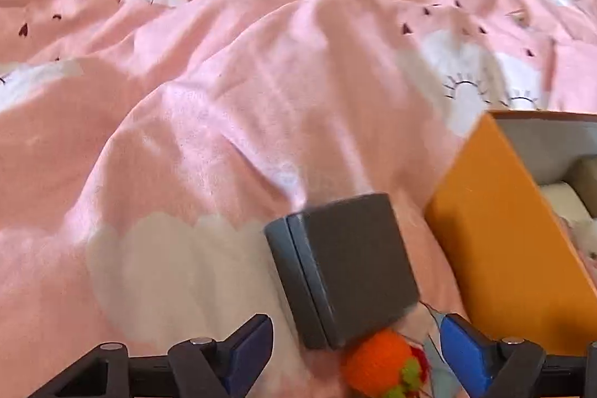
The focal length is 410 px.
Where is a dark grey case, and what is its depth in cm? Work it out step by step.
Position in the image: (349, 267)
Endpoints: (323, 206), (366, 335)
Size in pixels = √((366 − 323)² + (335 − 206)²) = 136 px
Real size ≈ 7.3 cm
Distance from the camera = focal length × real size ÷ size in pixels = 410 × 7.3 ÷ 136 = 22.0 cm
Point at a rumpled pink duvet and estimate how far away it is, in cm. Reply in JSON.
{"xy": [162, 104], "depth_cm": 24.4}
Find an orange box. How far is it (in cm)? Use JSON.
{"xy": [504, 236], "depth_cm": 25.3}
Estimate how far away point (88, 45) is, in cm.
29.1
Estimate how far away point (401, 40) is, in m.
0.39
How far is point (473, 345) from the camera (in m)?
0.11
